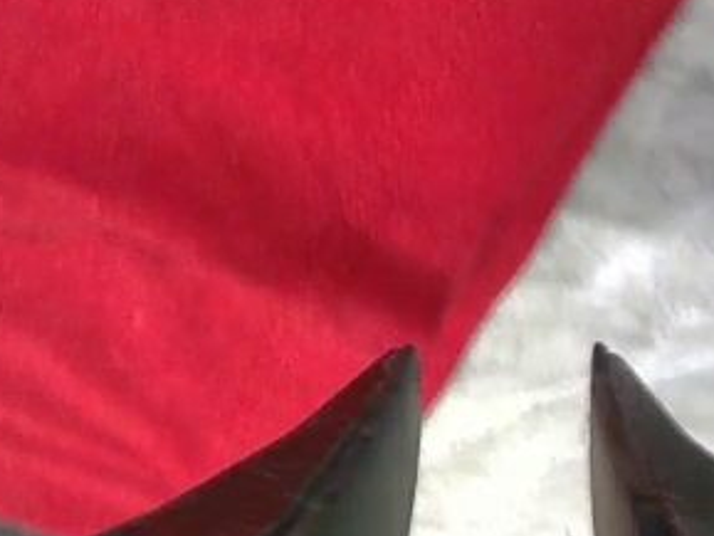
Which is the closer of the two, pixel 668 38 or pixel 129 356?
pixel 668 38

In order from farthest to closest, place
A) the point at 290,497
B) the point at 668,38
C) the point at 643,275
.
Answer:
the point at 643,275, the point at 668,38, the point at 290,497

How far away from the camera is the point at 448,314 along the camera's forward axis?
194 millimetres

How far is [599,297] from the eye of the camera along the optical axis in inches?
7.52

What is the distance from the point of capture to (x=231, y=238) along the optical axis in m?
0.189

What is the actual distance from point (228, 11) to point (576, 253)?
0.077m

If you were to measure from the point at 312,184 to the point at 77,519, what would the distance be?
12.9 cm

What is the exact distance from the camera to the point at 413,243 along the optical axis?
0.603 ft

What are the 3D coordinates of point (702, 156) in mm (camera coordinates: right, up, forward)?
(61, 20, 166)

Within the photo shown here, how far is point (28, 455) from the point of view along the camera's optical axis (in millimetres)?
246

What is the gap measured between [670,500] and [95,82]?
0.404 feet

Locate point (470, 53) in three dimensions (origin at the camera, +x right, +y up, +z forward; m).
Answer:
(0.018, 0.035, 0.155)

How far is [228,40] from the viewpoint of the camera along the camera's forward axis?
0.162 meters

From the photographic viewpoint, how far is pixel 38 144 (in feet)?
0.597

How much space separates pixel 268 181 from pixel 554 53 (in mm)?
57

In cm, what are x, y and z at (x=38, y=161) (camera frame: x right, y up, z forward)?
(-5.5, 1.9, 18.4)

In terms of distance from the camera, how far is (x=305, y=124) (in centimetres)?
17.0

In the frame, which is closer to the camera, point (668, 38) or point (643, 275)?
point (668, 38)

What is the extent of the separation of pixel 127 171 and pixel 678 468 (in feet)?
0.394

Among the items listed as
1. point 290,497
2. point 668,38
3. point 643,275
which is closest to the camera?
point 290,497

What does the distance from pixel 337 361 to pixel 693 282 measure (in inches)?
2.97

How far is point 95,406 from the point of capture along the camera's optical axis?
23.0 centimetres
